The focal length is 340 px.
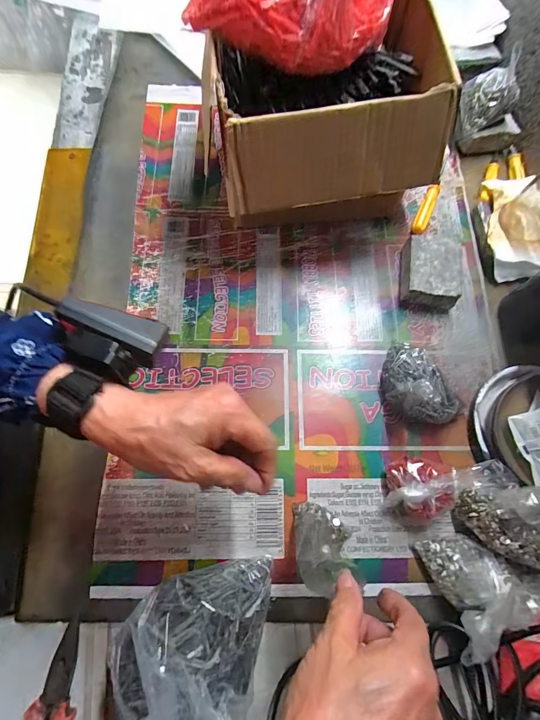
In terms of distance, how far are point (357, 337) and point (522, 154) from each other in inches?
13.47

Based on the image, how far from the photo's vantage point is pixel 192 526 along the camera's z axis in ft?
1.070

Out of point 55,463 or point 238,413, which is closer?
point 238,413

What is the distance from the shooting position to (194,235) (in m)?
0.418

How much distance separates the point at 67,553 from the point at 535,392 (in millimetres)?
482

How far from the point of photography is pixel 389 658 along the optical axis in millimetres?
179

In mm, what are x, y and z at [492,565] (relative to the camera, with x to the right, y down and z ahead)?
(195, 181, 300)

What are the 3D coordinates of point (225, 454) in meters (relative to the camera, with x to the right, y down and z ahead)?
(-0.031, 0.066, 0.241)

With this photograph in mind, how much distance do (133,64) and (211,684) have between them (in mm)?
720

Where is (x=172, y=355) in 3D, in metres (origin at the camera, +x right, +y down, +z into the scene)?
(-0.107, -0.005, 0.376)

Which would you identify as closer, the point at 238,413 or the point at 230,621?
the point at 238,413

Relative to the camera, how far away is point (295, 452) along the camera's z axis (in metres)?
0.348

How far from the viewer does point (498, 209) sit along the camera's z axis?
412 millimetres

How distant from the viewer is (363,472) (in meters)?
0.345

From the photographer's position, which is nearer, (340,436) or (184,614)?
(184,614)

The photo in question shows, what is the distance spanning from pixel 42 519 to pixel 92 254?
29.1cm

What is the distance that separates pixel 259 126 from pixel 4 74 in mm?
731

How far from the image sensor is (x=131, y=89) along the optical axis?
477 millimetres

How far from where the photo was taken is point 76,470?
13.34 inches

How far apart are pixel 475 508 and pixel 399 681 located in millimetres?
189

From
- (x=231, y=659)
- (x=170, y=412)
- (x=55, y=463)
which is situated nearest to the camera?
(x=170, y=412)

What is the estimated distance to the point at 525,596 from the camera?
0.980 ft

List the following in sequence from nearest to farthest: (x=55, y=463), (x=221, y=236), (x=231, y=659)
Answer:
(x=231, y=659) < (x=55, y=463) < (x=221, y=236)
